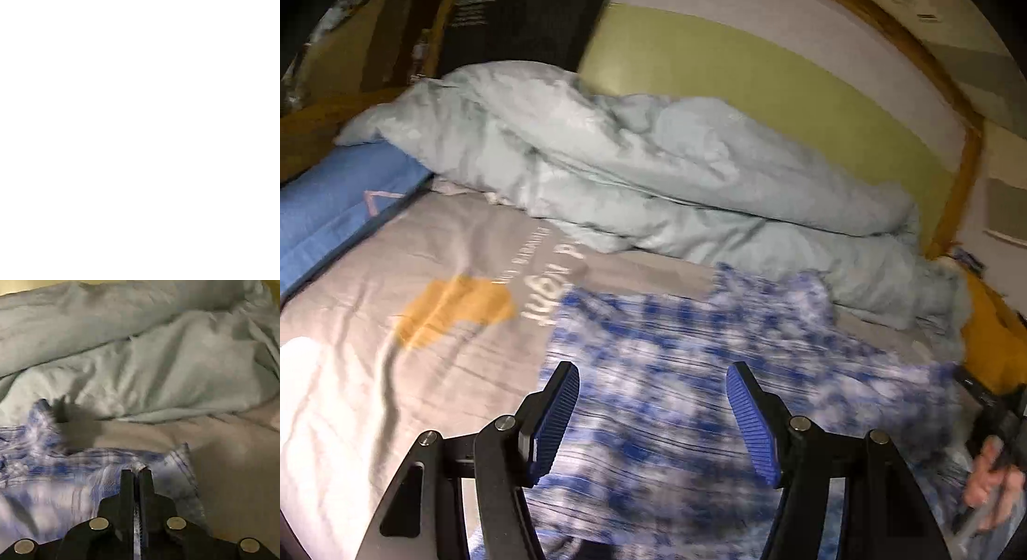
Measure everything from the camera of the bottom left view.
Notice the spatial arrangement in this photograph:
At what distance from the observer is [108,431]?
0.376m

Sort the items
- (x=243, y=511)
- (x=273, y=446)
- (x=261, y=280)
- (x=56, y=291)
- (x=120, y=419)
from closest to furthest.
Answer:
(x=243, y=511)
(x=273, y=446)
(x=120, y=419)
(x=56, y=291)
(x=261, y=280)

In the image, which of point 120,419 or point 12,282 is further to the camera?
point 12,282

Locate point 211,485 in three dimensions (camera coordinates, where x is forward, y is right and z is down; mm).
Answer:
(276, 88, 80)

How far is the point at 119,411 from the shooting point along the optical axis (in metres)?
0.399

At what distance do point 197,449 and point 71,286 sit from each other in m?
0.439

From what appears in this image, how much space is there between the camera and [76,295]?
0.422 meters

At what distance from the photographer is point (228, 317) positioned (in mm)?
441

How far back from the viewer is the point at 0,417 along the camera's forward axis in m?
0.397

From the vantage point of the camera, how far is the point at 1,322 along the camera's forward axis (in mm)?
395

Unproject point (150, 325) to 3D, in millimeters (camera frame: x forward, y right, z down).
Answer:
(441, 22, -182)

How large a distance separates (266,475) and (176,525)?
9.93 inches

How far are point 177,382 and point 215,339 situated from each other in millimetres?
109

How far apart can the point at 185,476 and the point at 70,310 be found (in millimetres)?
348

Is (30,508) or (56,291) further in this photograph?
(56,291)

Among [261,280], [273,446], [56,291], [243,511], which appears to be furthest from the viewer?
[261,280]

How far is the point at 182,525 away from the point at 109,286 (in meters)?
0.493

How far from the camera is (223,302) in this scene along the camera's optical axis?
54.5 cm

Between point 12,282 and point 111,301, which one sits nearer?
point 111,301

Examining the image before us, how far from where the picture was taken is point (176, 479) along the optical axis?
0.261m

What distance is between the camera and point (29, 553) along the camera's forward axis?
0.060m

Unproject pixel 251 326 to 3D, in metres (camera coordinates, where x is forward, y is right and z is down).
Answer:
(0.453, 0.243, -0.200)

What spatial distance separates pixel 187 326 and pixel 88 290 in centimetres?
21.6
